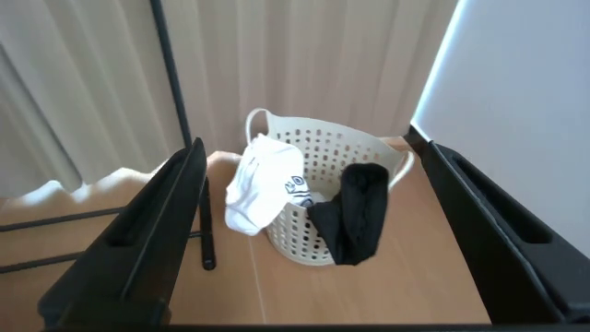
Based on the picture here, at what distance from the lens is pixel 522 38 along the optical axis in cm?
86.7

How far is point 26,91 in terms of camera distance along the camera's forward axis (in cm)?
83.7

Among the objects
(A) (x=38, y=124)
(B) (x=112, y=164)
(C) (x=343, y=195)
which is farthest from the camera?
(B) (x=112, y=164)

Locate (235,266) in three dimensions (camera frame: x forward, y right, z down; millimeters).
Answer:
(930, -184, 314)

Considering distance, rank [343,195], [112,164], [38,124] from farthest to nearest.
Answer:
1. [112,164]
2. [38,124]
3. [343,195]

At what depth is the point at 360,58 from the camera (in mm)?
1166

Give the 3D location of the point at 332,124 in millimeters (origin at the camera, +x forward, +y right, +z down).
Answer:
(989, 126, -138)

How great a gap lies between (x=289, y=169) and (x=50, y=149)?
0.814 m

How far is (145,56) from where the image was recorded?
912mm

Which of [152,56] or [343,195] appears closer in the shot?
[343,195]

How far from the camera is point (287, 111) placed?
1231mm

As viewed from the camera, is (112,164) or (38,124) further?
(112,164)

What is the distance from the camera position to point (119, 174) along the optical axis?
3.889ft

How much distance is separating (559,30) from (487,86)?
0.241 m

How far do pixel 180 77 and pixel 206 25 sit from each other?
18.9 cm

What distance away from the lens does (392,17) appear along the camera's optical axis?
107.7cm

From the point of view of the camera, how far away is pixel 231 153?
1296mm

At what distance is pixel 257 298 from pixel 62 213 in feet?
2.540

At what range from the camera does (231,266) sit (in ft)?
3.058

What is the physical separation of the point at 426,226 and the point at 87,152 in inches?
49.34

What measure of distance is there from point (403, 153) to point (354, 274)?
0.403 meters

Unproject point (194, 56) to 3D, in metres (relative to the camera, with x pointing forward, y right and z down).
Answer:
(0.966, -0.324, -0.358)
